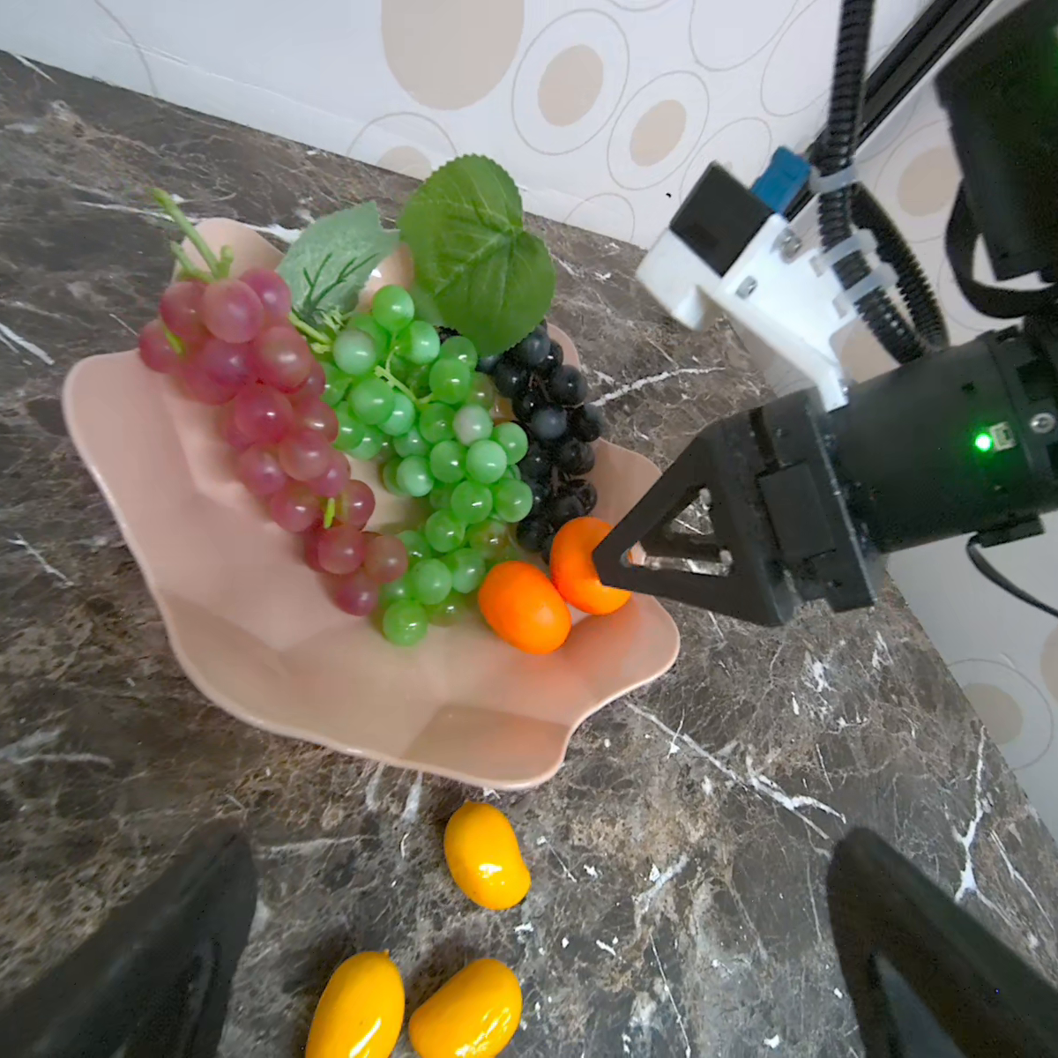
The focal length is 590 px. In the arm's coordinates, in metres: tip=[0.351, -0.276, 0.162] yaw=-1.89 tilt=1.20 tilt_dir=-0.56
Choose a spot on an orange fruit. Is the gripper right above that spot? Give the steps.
Orange fruit: pixel (525, 611)
Where the gripper would land: (288, 955)
Offset right in the image ~ 0.059 m
Offset up in the image ~ 0.114 m
Image right, in the arm's axes = (cos(yaw), sin(yaw)) = (cos(-1.89), sin(-1.89)) = (-0.314, -0.949)
Image up, in the arm's axes = (-sin(yaw), cos(yaw)) = (0.949, -0.314)
Move = offset right * image right + offset up * image up = 0.059 * (-0.314, -0.949) + 0.114 * (0.949, -0.314) = (0.090, -0.092) m
Target = tip + move = (0.351, -0.276) + (0.090, -0.092) = (0.441, -0.368) m
Length of the move = sqrt(0.090**2 + (-0.092)**2) = 0.129 m
Lined up (within 0.02 m)? 0.129 >= 0.02, so no
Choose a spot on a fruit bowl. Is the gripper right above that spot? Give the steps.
Fruit bowl: pixel (460, 707)
Where the gripper would land: (288, 955)
Offset right in the image ~ 0.039 m
Offset up in the image ~ 0.075 m
Image right, in the arm's axes = (cos(yaw), sin(yaw)) = (cos(-1.89), sin(-1.89)) = (-0.314, -0.949)
Image up, in the arm's axes = (-sin(yaw), cos(yaw)) = (0.949, -0.314)
Move = offset right * image right + offset up * image up = 0.039 * (-0.314, -0.949) + 0.075 * (0.949, -0.314) = (0.059, -0.061) m
Target = tip + move = (0.351, -0.276) + (0.059, -0.061) = (0.410, -0.337) m
Length of the move = sqrt(0.059**2 + (-0.061)**2) = 0.085 m
Lined up (within 0.02 m)? 0.085 >= 0.02, so no
